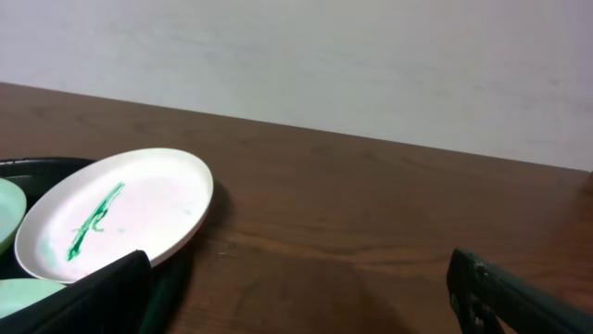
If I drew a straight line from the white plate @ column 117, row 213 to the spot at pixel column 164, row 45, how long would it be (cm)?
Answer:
38.3 cm
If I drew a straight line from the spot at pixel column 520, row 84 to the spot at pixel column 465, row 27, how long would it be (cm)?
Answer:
15.0 cm
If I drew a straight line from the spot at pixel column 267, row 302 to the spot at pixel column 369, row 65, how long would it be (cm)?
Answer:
44.3 cm
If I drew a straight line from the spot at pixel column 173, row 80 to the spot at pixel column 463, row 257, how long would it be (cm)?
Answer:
62.4 cm
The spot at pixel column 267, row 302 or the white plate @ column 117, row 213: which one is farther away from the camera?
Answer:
The white plate @ column 117, row 213
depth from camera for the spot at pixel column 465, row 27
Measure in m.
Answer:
0.500 m
